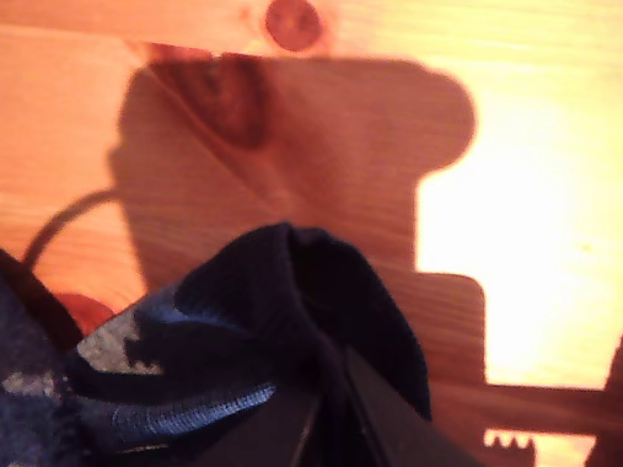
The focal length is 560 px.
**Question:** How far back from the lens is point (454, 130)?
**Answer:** 14.1 cm

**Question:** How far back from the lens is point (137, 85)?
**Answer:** 15.4 cm

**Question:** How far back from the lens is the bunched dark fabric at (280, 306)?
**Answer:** 11.6 cm

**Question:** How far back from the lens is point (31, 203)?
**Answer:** 16.1 cm

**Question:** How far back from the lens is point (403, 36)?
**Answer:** 14.2 cm

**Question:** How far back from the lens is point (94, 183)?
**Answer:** 15.7 cm

